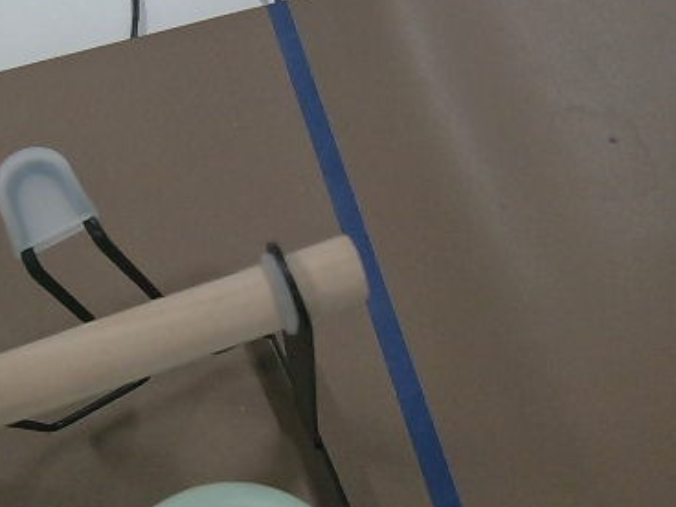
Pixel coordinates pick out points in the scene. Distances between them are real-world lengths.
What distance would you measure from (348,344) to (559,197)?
0.111 meters

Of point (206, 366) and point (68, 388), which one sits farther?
point (206, 366)

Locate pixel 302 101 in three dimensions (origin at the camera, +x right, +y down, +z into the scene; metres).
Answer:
(-0.016, -0.069, 0.388)

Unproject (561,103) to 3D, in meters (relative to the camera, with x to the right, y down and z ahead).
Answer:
(0.098, -0.066, 0.391)

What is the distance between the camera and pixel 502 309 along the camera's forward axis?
355 millimetres

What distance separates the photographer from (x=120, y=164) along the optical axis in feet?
1.236

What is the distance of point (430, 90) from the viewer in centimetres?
39.0

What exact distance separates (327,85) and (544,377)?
0.519 ft

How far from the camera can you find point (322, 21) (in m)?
0.403

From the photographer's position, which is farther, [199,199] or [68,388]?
[199,199]

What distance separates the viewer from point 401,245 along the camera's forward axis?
0.364 m

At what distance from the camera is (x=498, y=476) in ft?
1.085

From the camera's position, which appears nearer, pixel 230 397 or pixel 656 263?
pixel 230 397

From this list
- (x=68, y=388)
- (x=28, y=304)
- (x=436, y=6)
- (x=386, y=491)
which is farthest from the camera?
(x=436, y=6)

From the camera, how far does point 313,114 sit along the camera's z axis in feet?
1.267

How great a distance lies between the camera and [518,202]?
0.372 m

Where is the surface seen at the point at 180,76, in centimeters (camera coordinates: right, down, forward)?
(-7.3, -8.3, 39.3)

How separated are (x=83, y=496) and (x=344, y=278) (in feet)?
0.671

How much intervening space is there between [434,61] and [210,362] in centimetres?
17.1

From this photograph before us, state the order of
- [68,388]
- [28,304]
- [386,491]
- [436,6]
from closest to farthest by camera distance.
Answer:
[68,388]
[386,491]
[28,304]
[436,6]

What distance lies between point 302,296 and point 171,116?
242 millimetres

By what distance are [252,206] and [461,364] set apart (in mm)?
110

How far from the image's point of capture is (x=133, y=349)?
15.9 centimetres
